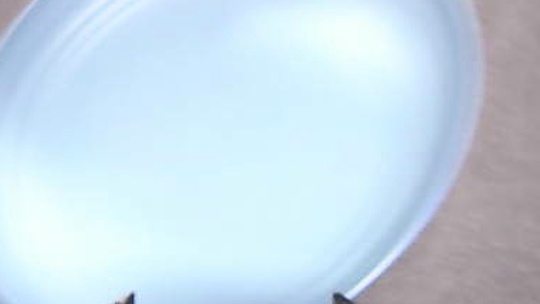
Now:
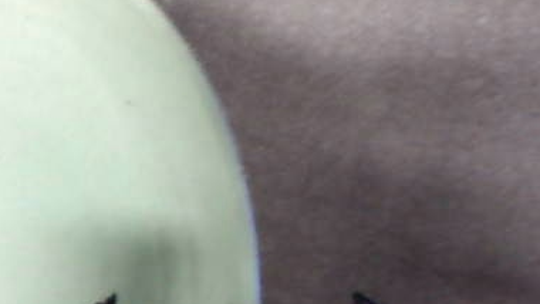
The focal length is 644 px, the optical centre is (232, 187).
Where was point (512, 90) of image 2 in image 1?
out of view
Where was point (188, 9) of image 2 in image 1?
hidden
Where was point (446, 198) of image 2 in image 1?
out of view
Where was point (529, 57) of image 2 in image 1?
out of view
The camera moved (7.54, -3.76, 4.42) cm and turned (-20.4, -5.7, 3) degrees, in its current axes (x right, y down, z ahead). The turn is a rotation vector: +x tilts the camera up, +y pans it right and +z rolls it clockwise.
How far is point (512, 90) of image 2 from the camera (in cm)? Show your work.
Same point in image 1: out of view, so can't triangulate
Estimated depth ≈ 22.6 cm
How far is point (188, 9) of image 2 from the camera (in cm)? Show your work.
Same point in image 1: hidden, so can't triangulate
Estimated depth ≈ 31.7 cm
